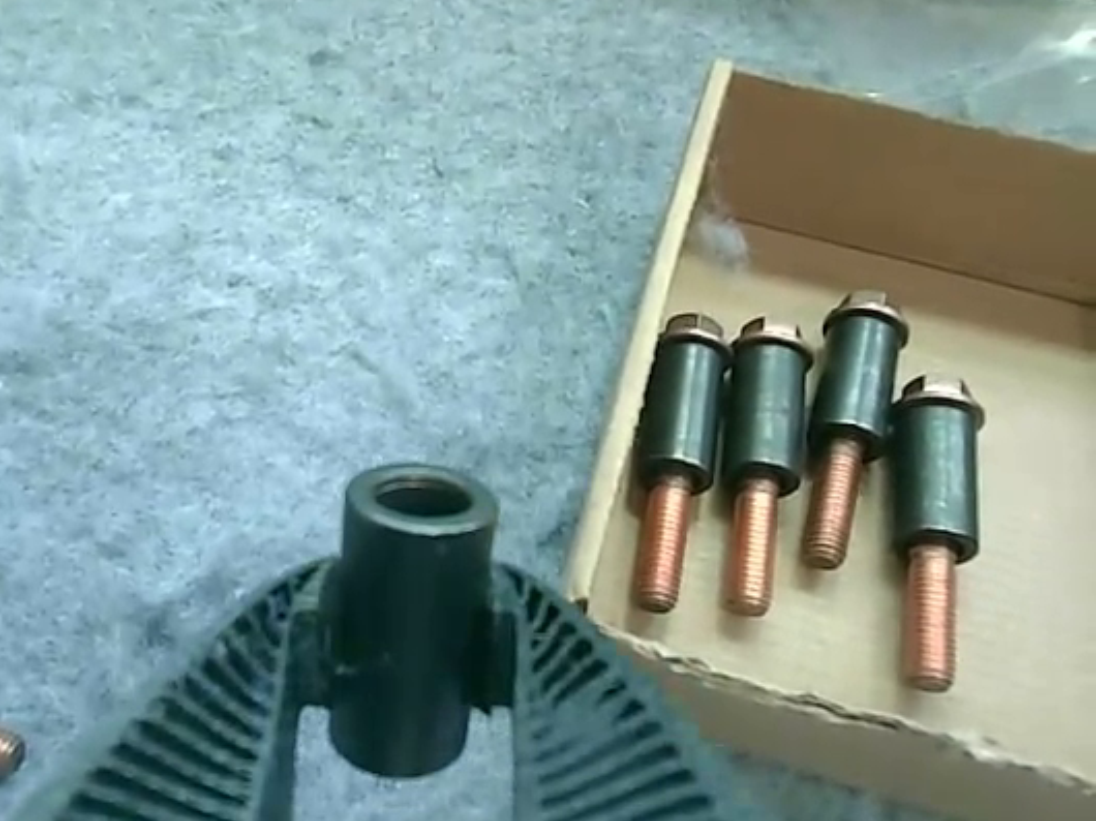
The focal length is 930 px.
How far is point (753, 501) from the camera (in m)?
0.210
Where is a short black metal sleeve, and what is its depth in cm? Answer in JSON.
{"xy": [404, 598], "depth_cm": 11.4}
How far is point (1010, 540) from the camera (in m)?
0.218
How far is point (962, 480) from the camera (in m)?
0.208
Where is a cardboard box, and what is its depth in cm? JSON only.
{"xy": [850, 195], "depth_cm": 25.1}
